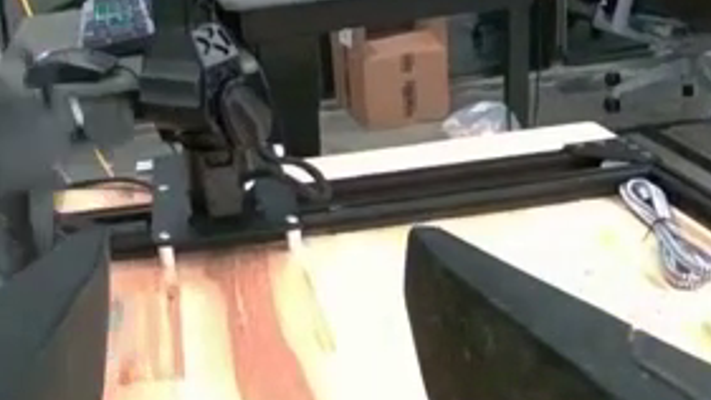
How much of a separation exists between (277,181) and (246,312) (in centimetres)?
17.4

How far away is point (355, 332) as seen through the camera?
0.582 metres

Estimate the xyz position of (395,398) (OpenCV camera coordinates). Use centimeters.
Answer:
(2.1, 11.7, 51.5)

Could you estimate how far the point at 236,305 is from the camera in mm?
621

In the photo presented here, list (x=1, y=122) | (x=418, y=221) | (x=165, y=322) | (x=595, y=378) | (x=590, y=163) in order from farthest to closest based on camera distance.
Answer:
(x=590, y=163)
(x=418, y=221)
(x=165, y=322)
(x=1, y=122)
(x=595, y=378)

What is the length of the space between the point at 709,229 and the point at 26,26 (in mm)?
1091

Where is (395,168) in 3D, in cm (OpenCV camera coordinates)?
(3.5, -3.2, 81.5)

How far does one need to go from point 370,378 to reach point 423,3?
2.259ft

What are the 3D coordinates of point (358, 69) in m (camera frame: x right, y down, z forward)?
(0.000, -0.552, 3.484)

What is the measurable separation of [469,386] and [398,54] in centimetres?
345.4

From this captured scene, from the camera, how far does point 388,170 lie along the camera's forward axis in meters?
0.819

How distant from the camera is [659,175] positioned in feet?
2.516

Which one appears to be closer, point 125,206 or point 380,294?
point 380,294

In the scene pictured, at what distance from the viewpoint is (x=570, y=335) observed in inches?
3.12

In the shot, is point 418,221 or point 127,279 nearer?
point 127,279

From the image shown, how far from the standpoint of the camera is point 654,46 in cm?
376.9

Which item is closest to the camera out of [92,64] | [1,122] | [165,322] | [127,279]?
[1,122]

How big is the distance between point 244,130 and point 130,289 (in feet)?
0.517

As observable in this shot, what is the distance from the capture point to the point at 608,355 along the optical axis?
75mm

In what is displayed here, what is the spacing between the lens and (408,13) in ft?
3.627

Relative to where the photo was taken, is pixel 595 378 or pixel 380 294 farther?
pixel 380 294

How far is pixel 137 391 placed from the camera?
0.521 metres

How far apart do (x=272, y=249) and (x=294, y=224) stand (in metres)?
0.029
